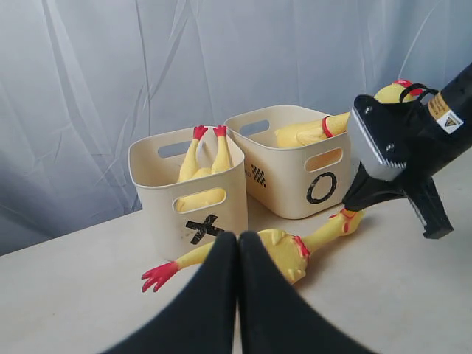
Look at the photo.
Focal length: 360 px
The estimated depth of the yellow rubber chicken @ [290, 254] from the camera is 0.492 m.
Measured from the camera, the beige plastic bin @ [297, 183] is 0.606 m away.
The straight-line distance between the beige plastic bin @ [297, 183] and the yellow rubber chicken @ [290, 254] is 0.147 m.
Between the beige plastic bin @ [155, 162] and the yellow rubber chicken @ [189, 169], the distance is 0.125 m.
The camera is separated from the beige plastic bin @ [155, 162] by 0.726 m.
